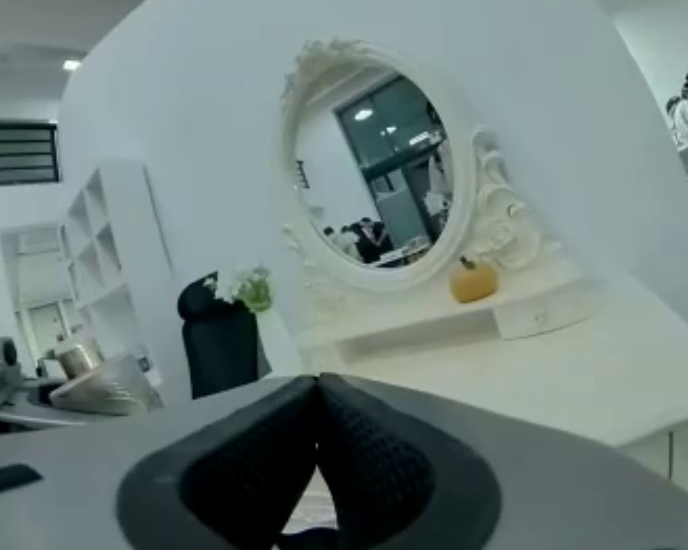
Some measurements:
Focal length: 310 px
nearer of pixel 603,93 and the white dressing table seen at 578,369: The white dressing table seen at 578,369
estimated 3D distance, pixel 318,237 to pixel 153,287: 0.998 m
measured distance pixel 101,122 to the white dressing table seen at 578,369: 2.757 m
